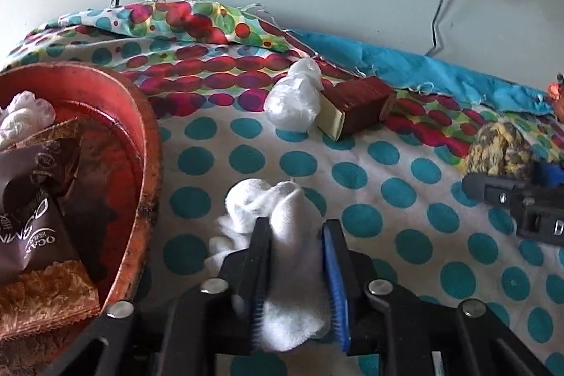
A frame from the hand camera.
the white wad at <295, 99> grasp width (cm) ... 3.2
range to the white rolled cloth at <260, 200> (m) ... 0.121
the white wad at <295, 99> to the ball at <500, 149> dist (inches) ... 5.4
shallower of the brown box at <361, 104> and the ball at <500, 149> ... ball
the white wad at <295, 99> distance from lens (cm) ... 19.9
